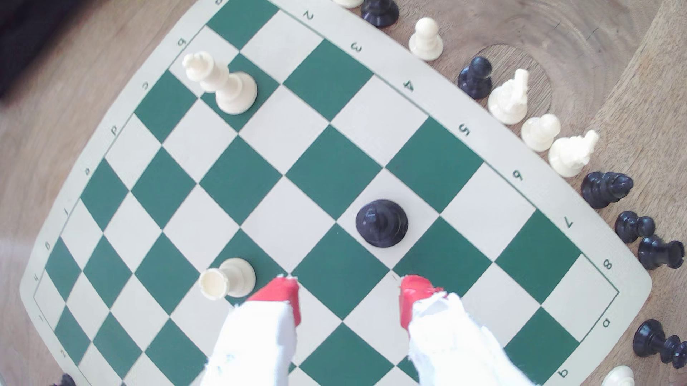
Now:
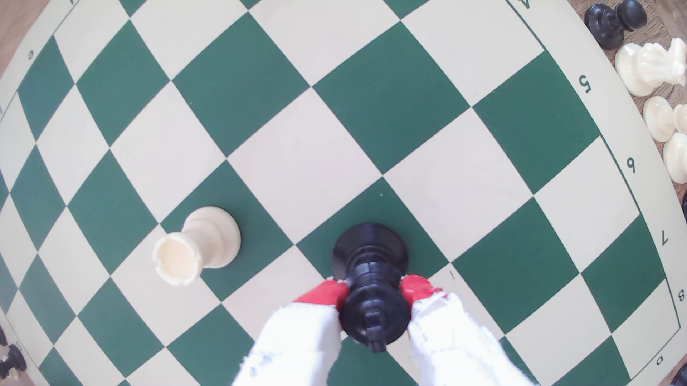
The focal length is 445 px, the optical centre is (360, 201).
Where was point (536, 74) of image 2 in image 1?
[426, 133]
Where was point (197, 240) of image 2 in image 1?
[226, 272]
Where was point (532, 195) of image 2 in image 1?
[439, 215]
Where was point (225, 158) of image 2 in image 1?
[239, 227]
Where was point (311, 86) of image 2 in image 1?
[284, 175]
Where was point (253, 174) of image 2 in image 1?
[258, 234]
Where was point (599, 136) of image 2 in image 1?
[484, 163]
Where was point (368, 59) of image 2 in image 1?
[315, 151]
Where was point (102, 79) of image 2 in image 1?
[150, 186]
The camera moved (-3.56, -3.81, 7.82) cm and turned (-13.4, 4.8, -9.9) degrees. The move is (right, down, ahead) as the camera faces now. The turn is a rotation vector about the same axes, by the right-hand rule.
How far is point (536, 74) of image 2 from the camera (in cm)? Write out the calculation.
In image 1: (426, 133)
Lens distortion: too large to triangulate
Estimated depth ≈ 13.7 cm
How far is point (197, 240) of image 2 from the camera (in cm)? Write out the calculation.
In image 1: (226, 272)
Lens distortion: too large to triangulate
Estimated depth ≈ 12.5 cm
